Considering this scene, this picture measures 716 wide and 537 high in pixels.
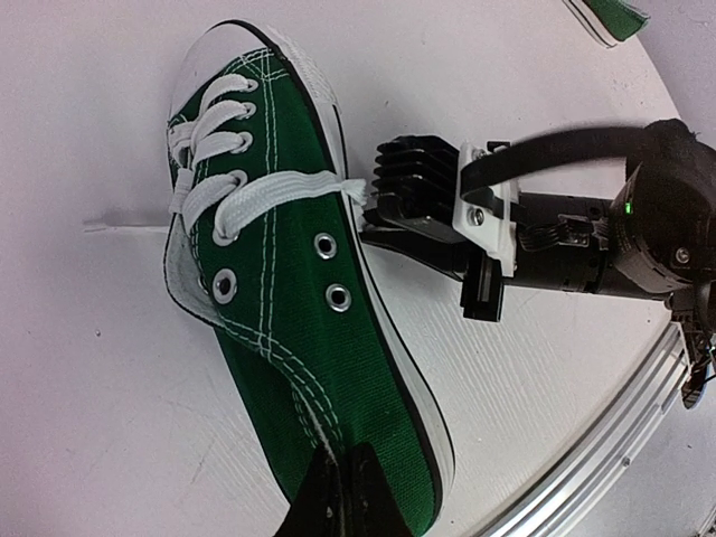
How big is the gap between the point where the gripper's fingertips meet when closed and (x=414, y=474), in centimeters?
2.0

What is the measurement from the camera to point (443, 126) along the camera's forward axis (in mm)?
299

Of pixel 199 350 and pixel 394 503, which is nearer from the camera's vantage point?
pixel 394 503

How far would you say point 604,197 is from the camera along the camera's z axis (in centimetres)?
34.1

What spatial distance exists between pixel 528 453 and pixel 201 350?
299 millimetres

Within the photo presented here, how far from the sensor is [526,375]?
0.989 ft

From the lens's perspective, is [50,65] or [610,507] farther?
[610,507]

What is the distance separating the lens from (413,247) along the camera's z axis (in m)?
0.219

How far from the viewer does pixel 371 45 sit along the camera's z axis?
290mm

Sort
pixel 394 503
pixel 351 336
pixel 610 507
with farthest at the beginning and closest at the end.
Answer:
1. pixel 610 507
2. pixel 351 336
3. pixel 394 503

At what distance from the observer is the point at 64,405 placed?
214 mm

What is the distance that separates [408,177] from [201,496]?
26.2cm

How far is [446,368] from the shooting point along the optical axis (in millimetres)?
284

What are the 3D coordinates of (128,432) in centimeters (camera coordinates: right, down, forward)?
(-15.9, 12.3, 22.5)

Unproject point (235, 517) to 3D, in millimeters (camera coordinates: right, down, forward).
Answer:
(-86, 195, 237)

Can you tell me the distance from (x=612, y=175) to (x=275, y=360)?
421mm

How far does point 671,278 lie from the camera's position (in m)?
0.111

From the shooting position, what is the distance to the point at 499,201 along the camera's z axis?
0.165 m

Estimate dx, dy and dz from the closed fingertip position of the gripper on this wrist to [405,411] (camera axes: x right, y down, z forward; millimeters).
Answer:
(15, -11, 4)

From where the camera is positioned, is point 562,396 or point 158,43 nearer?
point 158,43

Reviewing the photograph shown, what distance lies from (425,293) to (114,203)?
240mm

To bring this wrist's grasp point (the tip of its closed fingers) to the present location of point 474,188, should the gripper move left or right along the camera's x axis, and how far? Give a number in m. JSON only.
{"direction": "right", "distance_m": 0.047}

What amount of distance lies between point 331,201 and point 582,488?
0.406m

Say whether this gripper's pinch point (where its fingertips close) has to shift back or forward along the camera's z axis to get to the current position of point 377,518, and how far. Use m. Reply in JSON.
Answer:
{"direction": "back", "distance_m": 0.034}

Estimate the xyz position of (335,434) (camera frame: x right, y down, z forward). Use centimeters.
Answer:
(-0.3, 4.2, 8.7)

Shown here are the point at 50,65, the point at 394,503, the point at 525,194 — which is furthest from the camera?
the point at 50,65

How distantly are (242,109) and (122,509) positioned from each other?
29.7cm
